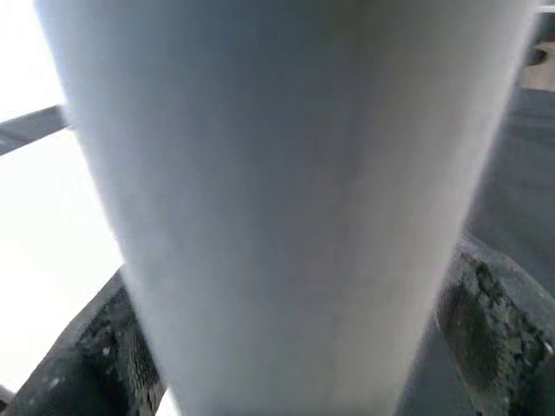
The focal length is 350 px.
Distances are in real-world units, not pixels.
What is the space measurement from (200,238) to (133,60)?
0.024 metres

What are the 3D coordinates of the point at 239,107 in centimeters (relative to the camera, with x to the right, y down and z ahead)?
(-0.4, -1.1, 3.9)

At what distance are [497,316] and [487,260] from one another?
1.0cm

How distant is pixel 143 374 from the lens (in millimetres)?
66

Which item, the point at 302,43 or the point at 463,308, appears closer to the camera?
the point at 302,43

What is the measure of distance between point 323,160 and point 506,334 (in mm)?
50

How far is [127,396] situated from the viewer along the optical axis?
0.064 m

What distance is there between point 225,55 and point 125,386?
60 mm

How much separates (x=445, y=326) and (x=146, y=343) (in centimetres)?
6.3

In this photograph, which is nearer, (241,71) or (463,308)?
(241,71)

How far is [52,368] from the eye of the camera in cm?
5.7

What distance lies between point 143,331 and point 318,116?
53mm

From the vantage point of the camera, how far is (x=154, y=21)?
0.115 feet

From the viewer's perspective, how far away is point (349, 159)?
1.60 inches

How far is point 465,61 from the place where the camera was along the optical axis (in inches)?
1.60

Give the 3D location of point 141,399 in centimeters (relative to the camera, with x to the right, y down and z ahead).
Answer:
(-2.6, 3.7, 6.6)

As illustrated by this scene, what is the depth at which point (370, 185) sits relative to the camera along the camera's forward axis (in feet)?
0.140

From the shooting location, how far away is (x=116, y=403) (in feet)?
0.206

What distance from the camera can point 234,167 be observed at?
0.138 ft

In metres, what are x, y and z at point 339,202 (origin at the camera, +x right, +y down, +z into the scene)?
(0.008, 0.000, 0.043)

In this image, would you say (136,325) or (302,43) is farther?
(136,325)
